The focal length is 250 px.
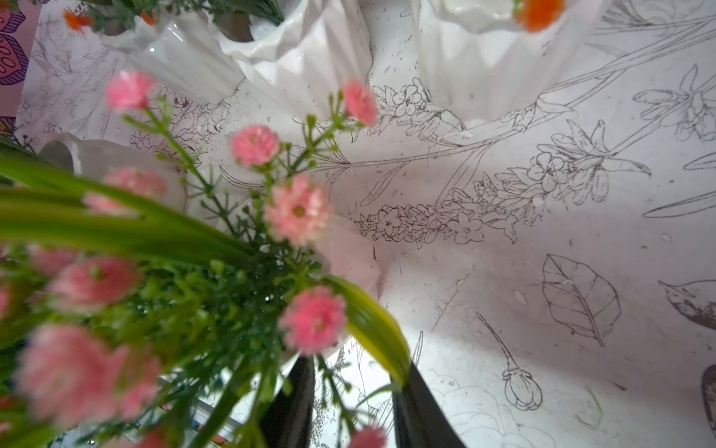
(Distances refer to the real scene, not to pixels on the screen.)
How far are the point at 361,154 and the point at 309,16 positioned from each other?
3.44 inches

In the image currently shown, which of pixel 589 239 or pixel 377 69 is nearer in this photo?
pixel 589 239

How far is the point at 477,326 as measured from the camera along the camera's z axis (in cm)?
15.9

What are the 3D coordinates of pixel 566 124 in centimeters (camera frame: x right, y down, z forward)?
(13.1, -5.4, 15.3)

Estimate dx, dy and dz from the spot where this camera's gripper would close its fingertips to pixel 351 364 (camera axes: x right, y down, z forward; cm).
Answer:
(0.0, 4.8, 8.8)

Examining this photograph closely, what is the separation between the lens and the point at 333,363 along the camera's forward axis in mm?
189

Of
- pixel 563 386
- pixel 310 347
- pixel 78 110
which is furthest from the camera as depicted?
pixel 78 110

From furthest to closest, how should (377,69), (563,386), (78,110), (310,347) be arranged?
(78,110) → (377,69) → (563,386) → (310,347)

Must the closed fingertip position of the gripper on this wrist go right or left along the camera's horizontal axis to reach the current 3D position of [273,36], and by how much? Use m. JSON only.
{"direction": "left", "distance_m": 0.042}

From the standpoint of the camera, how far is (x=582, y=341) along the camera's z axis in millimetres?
141

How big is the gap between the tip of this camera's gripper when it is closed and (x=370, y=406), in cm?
10.9

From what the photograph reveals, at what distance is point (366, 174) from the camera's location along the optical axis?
0.194 meters

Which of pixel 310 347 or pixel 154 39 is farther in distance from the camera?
pixel 154 39

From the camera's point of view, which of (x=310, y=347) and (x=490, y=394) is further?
(x=490, y=394)

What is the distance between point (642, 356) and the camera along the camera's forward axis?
0.132 meters

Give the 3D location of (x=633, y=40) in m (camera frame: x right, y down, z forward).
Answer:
(0.164, -0.097, 0.146)

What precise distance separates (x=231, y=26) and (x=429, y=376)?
0.780 ft

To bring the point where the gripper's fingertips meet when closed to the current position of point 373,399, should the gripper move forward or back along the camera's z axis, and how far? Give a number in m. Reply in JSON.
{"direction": "forward", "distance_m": 0.081}

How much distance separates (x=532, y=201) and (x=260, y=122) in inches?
8.83

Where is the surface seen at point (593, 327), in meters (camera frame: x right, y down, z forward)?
(0.135, 0.056, 0.140)

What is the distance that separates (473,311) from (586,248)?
0.071 metres

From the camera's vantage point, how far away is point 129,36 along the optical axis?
183 millimetres

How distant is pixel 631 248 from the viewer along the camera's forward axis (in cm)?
13.7

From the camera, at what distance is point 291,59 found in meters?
0.148

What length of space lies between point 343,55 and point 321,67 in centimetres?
1.7

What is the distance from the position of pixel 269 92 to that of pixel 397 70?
9.7 centimetres

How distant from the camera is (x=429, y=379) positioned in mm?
165
